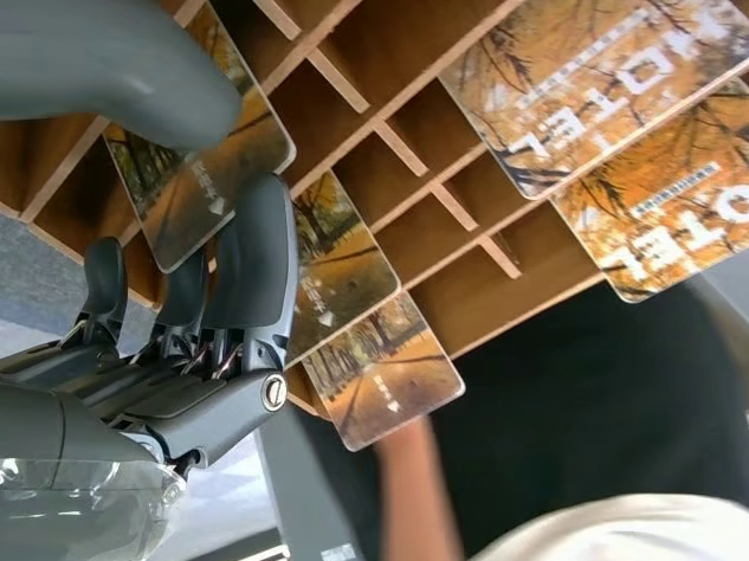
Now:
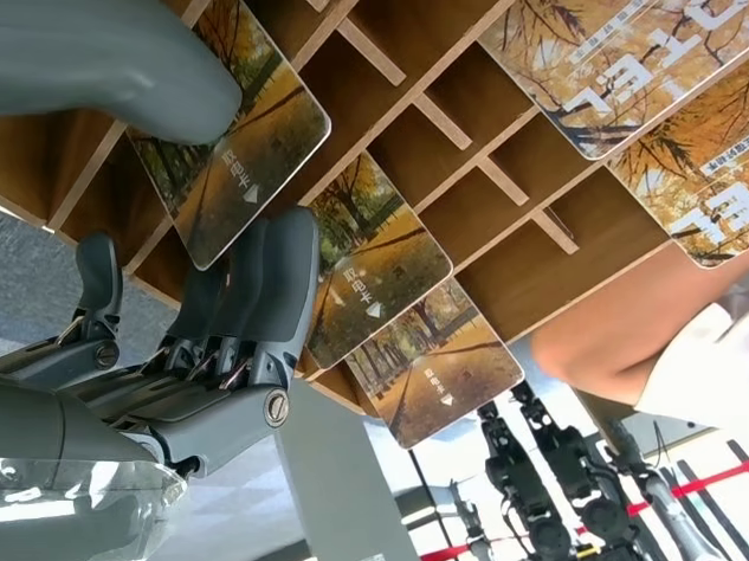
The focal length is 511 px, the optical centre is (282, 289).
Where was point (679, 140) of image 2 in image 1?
[614, 183]
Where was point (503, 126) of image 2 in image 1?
[456, 157]
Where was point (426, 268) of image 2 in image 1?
[376, 284]
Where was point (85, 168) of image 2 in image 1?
[61, 168]
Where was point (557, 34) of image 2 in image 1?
[508, 81]
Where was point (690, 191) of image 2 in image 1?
[620, 230]
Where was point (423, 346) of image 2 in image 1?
[374, 353]
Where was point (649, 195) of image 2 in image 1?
[584, 231]
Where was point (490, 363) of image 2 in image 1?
[434, 375]
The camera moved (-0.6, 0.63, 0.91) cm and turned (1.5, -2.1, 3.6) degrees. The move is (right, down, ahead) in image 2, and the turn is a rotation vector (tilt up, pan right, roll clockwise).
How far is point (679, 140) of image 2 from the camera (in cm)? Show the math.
In image 1: (614, 183)
Lens distortion: small
Corrected for the turn = (614, 183) rotated by (-1.5, 2.1, -3.6) degrees = (632, 173)
Disparity in x = 632 - 679 = -47 px
Pixels from centre = 632 - 282 = 350 px
Depth = (focal length * move right - pixels from centre * move ahead) / disparity = (511 * (-0.6) - 350 * 0.91) / (-47) = (-306.6 - 318.5) / (-47) = -625.1 / (-47) = 13.3 cm
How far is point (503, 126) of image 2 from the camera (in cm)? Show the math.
In image 1: (456, 157)
Lens distortion: small
Corrected for the turn = (456, 157) rotated by (-1.5, 2.1, -3.6) degrees = (468, 158)
Disparity in x = 468 - 503 = -35 px
Pixels from centre = 468 - 282 = 186 px
Depth = (focal length * move right - pixels from centre * move ahead) / disparity = (511 * (-0.6) - 186 * 0.91) / (-35) = (-306.6 - 169.26) / (-35) = -475.86 / (-35) = 13.6 cm
